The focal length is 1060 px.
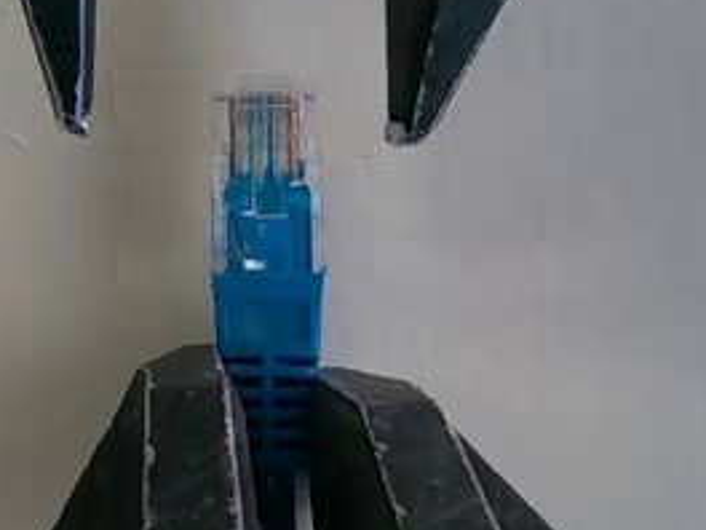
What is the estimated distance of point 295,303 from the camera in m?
0.101

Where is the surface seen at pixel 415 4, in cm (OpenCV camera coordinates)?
(0.5, -2.3, 10.1)

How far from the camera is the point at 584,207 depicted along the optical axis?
13.5 cm

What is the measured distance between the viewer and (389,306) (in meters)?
0.121

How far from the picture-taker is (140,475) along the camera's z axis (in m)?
0.070

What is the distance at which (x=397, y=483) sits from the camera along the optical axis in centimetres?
7.3

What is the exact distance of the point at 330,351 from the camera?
0.379 feet

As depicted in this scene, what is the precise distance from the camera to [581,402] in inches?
4.85

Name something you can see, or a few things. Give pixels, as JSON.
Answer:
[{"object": "blue cable", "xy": [266, 236]}]

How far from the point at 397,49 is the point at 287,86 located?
30 mm

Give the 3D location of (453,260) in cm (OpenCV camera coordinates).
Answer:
(1.1, 0.0, 12.6)

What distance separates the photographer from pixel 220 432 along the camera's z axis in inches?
3.06
